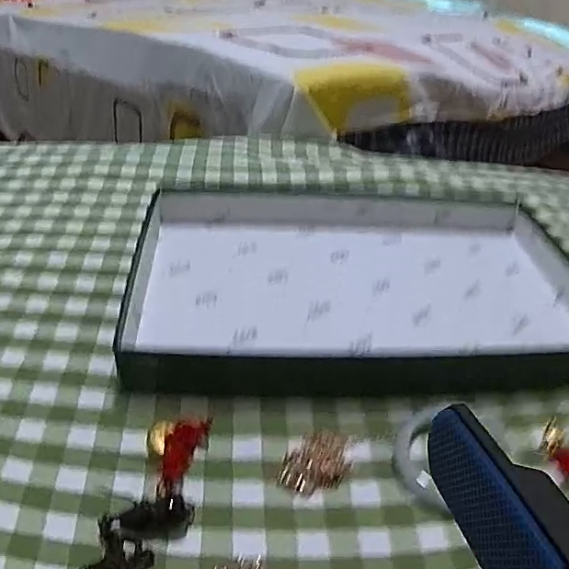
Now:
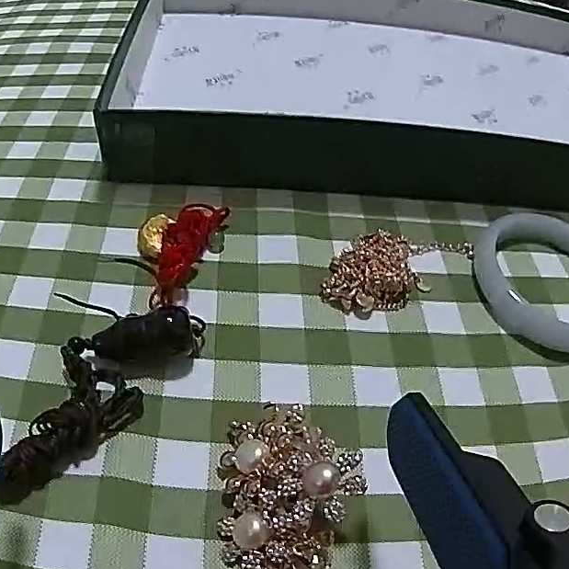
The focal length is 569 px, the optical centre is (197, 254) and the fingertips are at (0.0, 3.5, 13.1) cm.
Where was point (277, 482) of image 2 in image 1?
out of view
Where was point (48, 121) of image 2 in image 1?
[72, 336]
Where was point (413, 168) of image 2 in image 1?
[351, 380]
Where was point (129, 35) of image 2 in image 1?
[135, 267]
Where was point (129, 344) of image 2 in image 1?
[143, 519]
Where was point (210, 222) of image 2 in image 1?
[199, 431]
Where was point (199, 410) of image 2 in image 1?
[190, 561]
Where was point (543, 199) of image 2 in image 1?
[463, 386]
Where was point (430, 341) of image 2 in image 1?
[354, 511]
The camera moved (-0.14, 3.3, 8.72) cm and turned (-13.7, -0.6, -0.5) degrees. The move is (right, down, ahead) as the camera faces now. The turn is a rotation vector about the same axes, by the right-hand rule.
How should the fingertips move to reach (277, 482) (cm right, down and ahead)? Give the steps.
Match in image 1: out of view, so can't triangulate
Depth ≈ 13.6 cm
Right of the camera ≈ 2.1 cm
Down from the camera ≈ 5.8 cm
From the fingertips = (right, down, depth) − fingertips = (2.1, 5.8, 13.6) − (0.0, 3.5, 13.1) = (2.1, 2.3, 0.5) cm
Between the fingers? no
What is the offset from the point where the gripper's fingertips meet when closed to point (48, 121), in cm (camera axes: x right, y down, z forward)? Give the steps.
Match in image 1: (72, 336)
Lens distortion: too large to triangulate
Depth ≈ 27.9 cm
Right of the camera ≈ -7.6 cm
Down from the camera ≈ -6.8 cm
From the fingertips = (right, down, depth) − fingertips = (-7.6, -6.8, 27.9) − (0.0, 3.5, 13.1) = (-7.6, -10.3, 14.8) cm
Between the fingers? no
